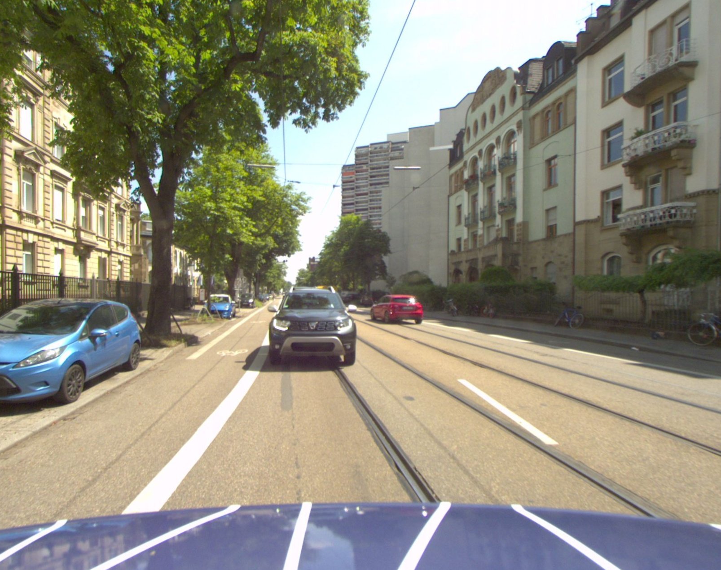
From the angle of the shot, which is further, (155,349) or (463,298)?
(463,298)

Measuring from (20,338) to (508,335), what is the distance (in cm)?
1634

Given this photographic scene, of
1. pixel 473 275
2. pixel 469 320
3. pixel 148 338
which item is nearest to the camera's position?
pixel 148 338

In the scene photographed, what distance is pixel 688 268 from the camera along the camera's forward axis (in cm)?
1464

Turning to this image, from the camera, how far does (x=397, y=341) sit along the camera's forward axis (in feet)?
47.1

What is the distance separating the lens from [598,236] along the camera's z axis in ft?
85.1

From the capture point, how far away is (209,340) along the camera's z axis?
14059 millimetres

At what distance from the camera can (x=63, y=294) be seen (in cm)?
1359

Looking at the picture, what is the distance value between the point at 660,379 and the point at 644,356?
420cm

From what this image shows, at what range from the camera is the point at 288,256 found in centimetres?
5687

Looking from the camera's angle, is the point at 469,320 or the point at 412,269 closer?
the point at 469,320

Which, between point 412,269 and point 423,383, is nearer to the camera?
point 423,383

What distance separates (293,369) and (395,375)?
2129 millimetres

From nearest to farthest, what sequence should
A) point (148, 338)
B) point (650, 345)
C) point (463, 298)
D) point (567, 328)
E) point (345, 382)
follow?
point (345, 382) < point (148, 338) < point (650, 345) < point (567, 328) < point (463, 298)

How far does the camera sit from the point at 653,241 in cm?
2190

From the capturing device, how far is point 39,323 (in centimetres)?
623

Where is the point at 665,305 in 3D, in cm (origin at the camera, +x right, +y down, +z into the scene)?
(1226, 91, 1857)

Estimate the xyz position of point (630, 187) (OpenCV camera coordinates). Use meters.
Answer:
(13.88, -5.02, 23.80)

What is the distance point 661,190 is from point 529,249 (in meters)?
10.2

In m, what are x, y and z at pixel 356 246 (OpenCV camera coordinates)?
(-1.12, -5.59, 61.34)

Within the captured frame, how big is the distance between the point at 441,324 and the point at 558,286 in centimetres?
1094

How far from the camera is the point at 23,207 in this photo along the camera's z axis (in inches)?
775

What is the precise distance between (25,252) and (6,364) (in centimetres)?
2100
